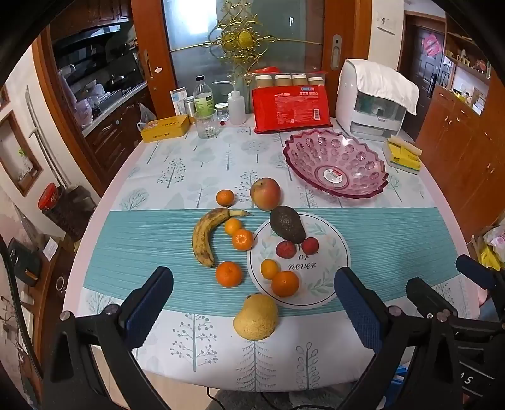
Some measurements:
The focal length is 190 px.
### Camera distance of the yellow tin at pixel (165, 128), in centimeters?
about 62.2 centimeters

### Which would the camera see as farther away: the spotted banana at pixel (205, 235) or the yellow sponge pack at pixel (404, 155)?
the yellow sponge pack

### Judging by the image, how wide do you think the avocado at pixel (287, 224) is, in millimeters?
about 55 millimeters

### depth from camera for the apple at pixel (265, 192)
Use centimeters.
about 38.9 centimeters

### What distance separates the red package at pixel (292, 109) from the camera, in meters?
about 0.569 meters

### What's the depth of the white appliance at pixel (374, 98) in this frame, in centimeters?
about 47.2 centimeters

